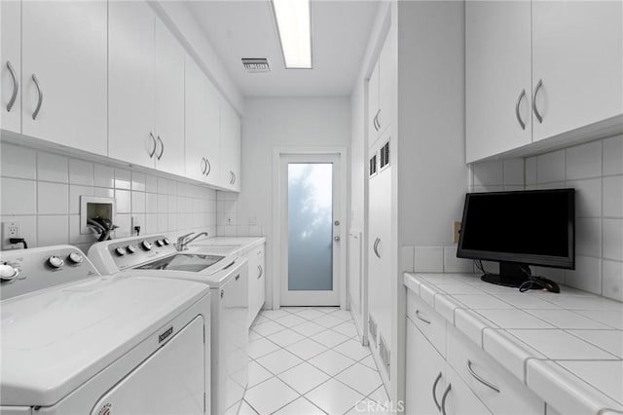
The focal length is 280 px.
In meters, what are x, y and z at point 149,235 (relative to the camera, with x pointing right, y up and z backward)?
(-1.05, -0.18, -1.78)

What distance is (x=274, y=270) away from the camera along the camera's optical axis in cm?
345

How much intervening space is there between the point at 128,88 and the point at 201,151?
93cm

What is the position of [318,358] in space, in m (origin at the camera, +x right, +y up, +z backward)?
(0.06, -1.25, -2.26)

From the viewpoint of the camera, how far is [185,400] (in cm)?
94

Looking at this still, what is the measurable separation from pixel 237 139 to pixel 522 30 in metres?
2.81

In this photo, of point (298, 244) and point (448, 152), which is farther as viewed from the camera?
point (298, 244)

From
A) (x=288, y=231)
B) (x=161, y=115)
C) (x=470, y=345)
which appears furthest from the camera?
(x=288, y=231)

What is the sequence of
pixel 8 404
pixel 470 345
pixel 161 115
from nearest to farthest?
pixel 8 404
pixel 470 345
pixel 161 115

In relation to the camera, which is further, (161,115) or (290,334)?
(290,334)

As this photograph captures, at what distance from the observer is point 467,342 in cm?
85

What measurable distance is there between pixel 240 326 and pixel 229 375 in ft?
0.88

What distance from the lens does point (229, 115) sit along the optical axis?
297 centimetres

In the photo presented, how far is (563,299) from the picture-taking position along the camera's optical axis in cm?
98

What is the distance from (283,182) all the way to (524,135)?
281 centimetres

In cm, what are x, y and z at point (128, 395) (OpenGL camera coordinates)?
(-44, -45, -65)

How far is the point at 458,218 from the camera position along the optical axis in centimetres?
142

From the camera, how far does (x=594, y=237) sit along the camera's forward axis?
105cm

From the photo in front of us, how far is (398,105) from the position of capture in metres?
1.42

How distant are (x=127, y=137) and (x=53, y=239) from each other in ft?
1.80

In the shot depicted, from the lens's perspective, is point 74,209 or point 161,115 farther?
point 161,115

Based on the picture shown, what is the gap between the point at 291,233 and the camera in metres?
3.59

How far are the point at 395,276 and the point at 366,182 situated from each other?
3.95 feet
